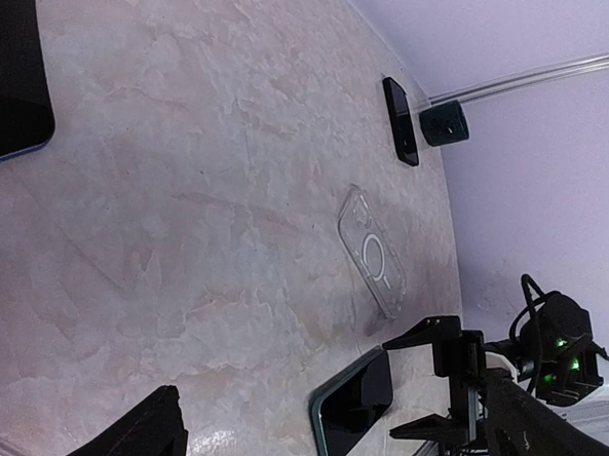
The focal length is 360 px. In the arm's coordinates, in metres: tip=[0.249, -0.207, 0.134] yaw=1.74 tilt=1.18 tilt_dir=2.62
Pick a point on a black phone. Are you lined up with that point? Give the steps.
Black phone: at (26, 109)
Where the gripper would land if lowered straight down: (128, 372)
Gap right in the picture: about -0.085 m
Gap up in the picture: about 0.115 m
Picture right, in the arm's axes = (cos(yaw), sin(yaw)) = (cos(1.74), sin(1.74)) = (-0.168, 0.986)
Picture up, in the arm's axes = (-sin(yaw), cos(yaw)) = (-0.986, -0.168)
Move = gap right * picture right + gap up * picture up = -0.085 * (-0.168, 0.986) + 0.115 * (-0.986, -0.168) = (-0.099, -0.103) m
New position = tip + move = (0.249, -0.207) + (-0.099, -0.103) = (0.150, -0.310) m
Length of the move = sqrt((-0.099)^2 + (-0.103)^2) = 0.143 m
Lined up (within 0.02 m)? 0.143 >= 0.02, so no
